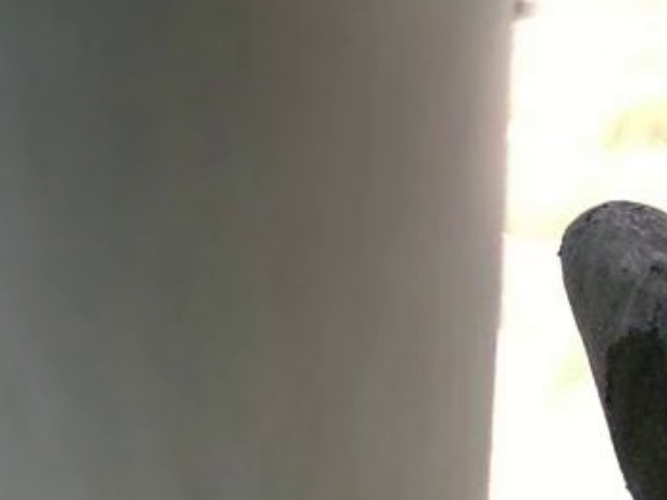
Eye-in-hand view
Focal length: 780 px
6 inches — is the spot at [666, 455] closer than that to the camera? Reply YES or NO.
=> YES
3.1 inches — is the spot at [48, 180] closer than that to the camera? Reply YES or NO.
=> YES
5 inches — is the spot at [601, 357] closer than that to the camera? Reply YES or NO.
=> YES
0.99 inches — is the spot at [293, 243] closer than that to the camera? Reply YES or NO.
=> NO
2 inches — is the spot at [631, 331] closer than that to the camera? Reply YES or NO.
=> NO
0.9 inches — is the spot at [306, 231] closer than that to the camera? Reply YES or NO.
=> NO
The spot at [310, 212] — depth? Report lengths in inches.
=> About 2.3 inches
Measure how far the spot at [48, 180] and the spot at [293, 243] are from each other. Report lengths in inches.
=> About 0.7 inches
